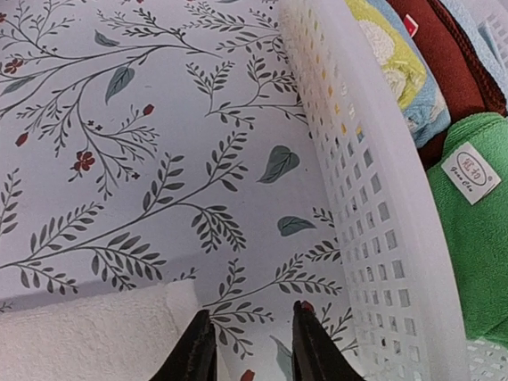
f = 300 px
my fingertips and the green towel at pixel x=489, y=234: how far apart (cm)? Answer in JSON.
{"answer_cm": 14.7}
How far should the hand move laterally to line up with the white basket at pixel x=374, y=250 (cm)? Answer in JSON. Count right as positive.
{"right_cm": 4.9}
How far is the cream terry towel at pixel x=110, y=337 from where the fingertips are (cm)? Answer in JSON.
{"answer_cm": 7.6}
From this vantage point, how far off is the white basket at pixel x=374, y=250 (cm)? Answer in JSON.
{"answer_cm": 11.2}
